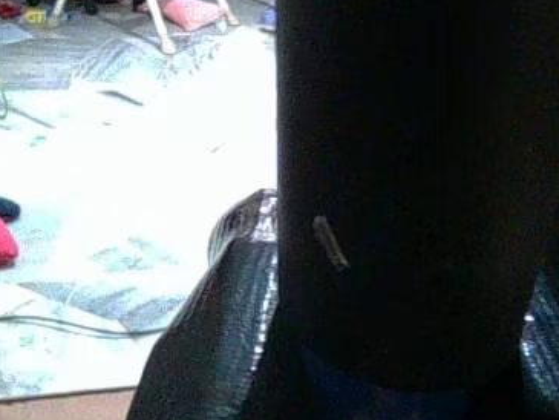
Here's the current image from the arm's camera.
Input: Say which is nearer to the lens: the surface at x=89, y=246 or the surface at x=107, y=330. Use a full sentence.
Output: When the surface at x=89, y=246 and the surface at x=107, y=330 are compared by distance to the camera, the closer is the surface at x=107, y=330.
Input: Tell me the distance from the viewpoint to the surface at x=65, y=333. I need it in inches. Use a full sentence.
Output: The distance between the camera and the surface at x=65, y=333 comes out to 47 inches.
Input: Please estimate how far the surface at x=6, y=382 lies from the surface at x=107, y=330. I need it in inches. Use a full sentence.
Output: As the crow flies, the surface at x=6, y=382 to the surface at x=107, y=330 is 7 inches.
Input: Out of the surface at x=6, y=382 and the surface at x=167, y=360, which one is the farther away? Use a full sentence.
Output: In this photo, of the surface at x=6, y=382 and the surface at x=167, y=360, the more distant one is the surface at x=6, y=382.
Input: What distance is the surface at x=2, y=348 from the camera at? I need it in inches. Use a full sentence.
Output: Relative to the camera, the surface at x=2, y=348 sits at a depth of 46 inches.
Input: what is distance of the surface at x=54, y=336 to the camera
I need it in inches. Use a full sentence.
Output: The surface at x=54, y=336 sits 47 inches from the camera.
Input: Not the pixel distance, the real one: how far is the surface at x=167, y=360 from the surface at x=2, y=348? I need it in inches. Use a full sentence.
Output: The vector from the surface at x=167, y=360 to the surface at x=2, y=348 has a length of 48 inches.
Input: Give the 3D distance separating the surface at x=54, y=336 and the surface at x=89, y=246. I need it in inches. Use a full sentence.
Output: Going straight from the surface at x=54, y=336 to the surface at x=89, y=246 covers 11 inches.
